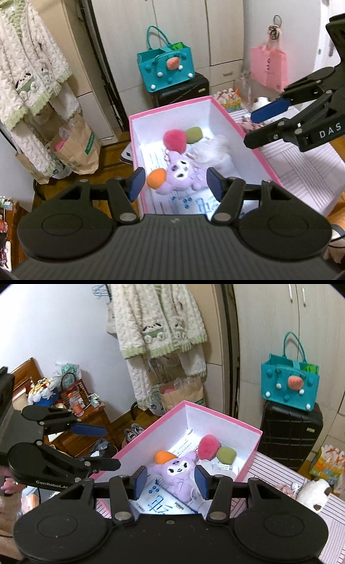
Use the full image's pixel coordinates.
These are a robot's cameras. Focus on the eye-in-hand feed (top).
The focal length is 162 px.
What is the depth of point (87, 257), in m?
0.034
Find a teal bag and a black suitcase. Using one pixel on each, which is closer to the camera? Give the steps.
Teal bag: pixel (166, 64), depth: about 80.9 cm
Black suitcase: pixel (183, 91), depth: about 92.1 cm
Comparison: 80.9 < 92.1
Answer: teal bag
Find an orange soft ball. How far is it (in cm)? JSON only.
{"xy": [156, 177], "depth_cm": 31.9}
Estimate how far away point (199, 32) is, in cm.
92.3
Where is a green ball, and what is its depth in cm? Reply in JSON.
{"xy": [193, 135], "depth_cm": 40.0}
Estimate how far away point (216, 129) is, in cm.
40.2
